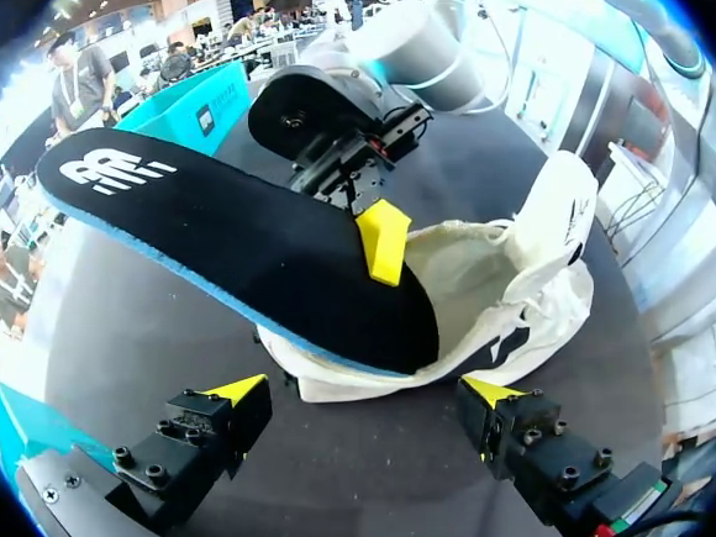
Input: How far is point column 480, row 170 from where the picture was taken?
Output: 0.34 meters.
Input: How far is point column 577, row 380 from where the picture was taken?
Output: 0.17 meters.
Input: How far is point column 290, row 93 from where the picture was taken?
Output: 0.14 meters.
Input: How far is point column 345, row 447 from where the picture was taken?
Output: 0.16 meters.
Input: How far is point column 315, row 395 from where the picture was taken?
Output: 0.18 meters.
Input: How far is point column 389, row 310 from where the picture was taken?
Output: 0.12 meters.
